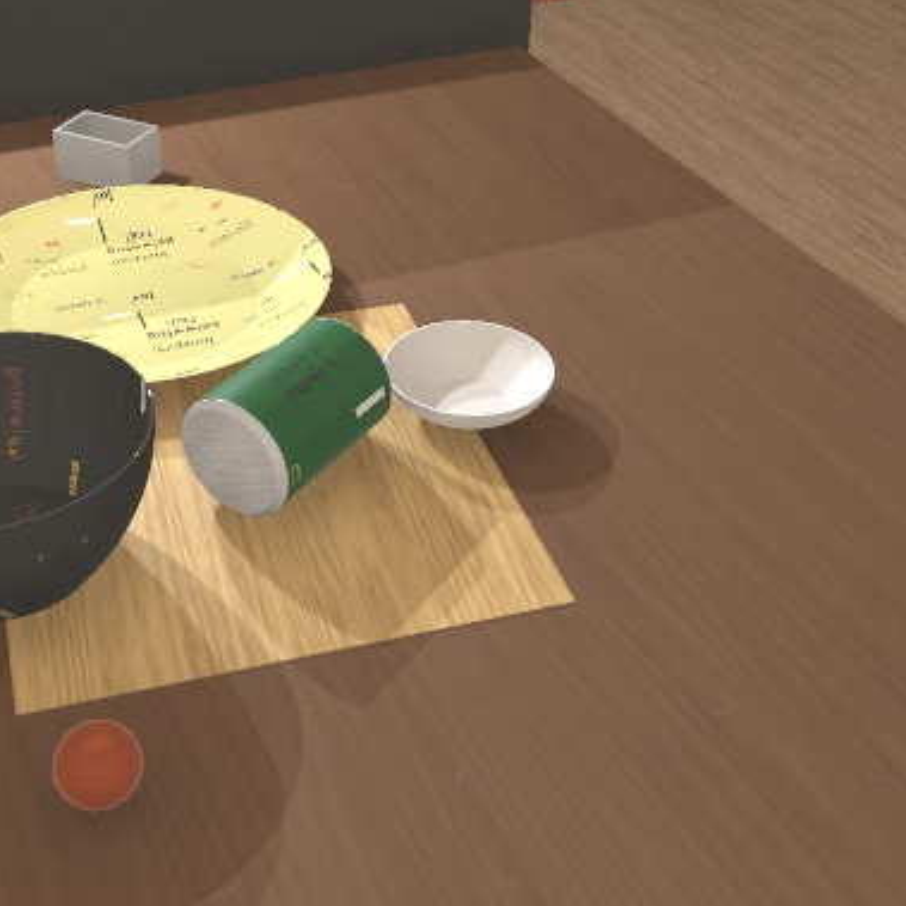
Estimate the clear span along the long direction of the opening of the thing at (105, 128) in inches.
2.5 inches.
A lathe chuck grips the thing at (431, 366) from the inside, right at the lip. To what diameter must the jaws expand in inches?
4.1 inches.
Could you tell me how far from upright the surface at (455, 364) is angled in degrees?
58 deg.
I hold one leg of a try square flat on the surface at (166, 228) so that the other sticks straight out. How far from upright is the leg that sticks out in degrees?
22 deg.
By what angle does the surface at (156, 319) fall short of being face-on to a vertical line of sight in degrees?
0 deg.
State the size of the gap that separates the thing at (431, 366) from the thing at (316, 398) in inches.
0.3 inches.
